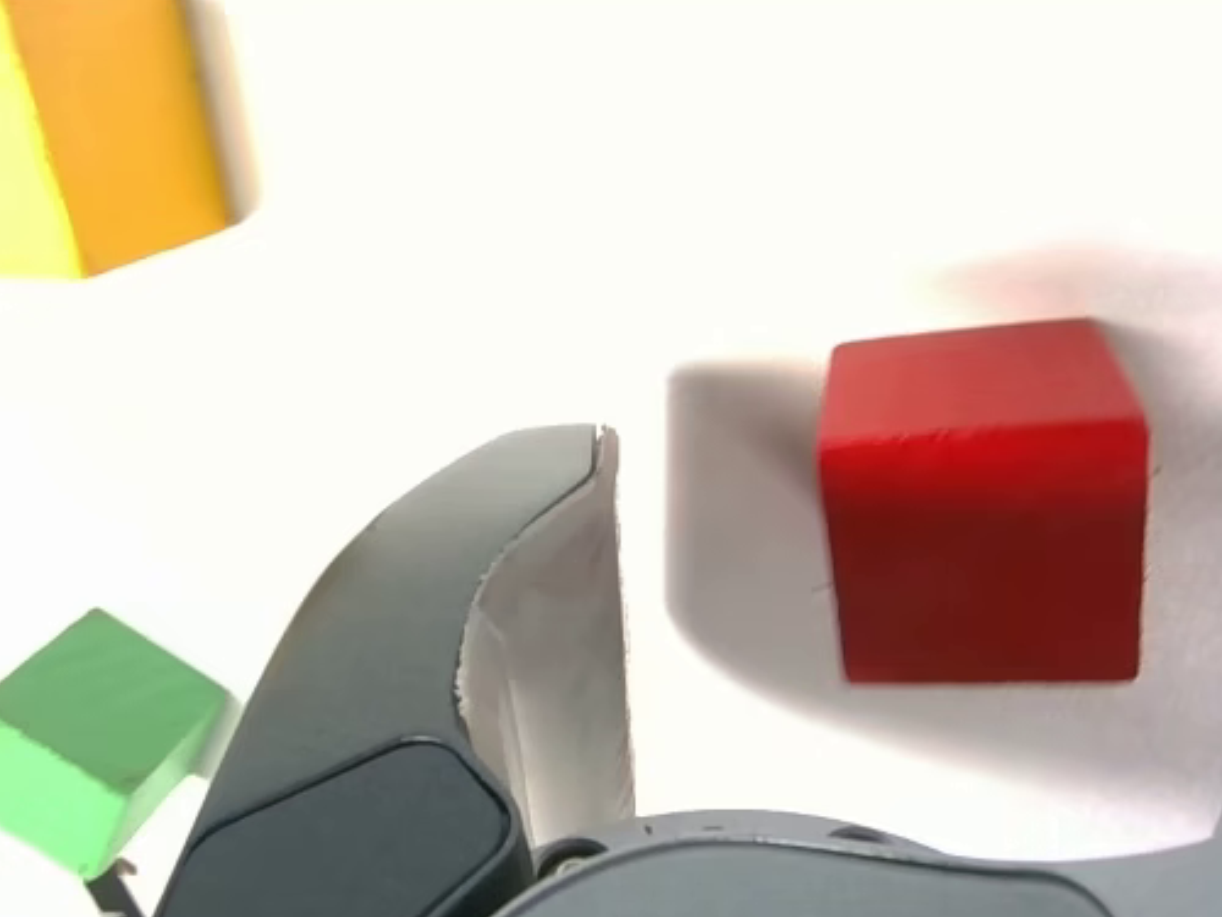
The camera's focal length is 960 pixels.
Q: need width of the red cube
A: 3.9 cm
Q: distance camera the red cube
A: 12.1 cm
